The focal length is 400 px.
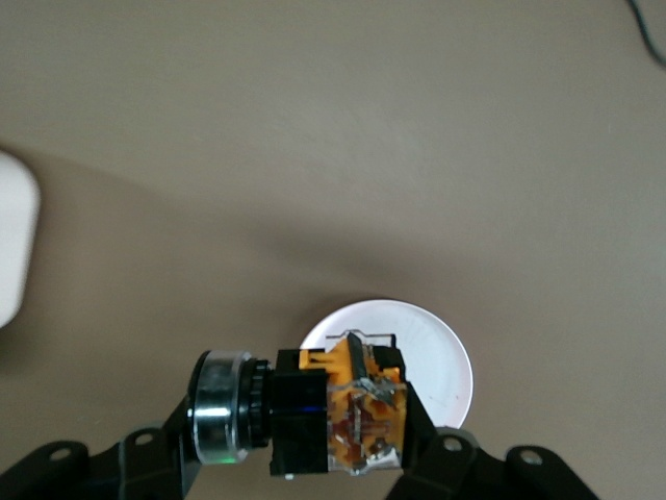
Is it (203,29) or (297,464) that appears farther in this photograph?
(203,29)

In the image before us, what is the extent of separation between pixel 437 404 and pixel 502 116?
0.990ft

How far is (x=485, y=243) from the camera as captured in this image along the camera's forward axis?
406 mm

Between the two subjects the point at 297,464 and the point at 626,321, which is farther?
the point at 626,321

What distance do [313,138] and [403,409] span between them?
0.32 metres

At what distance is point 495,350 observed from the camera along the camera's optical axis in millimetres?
421

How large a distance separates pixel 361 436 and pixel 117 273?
0.39m

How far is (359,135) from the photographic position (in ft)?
1.30

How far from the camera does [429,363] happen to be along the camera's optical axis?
1.391ft

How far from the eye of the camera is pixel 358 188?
40.3 cm

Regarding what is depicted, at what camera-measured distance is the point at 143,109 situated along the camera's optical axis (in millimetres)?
401

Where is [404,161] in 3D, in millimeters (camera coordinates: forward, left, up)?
(398, -68, 89)

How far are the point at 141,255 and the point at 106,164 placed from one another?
10.0 cm

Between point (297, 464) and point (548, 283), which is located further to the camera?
point (548, 283)

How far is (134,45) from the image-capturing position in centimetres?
39.2

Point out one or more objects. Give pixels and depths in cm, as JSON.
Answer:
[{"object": "pink plate", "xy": [421, 349], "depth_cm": 42.2}, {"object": "switch", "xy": [312, 407], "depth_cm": 11.9}]

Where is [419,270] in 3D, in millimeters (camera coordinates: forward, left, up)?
(413, -86, -19)

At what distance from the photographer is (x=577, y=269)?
405mm
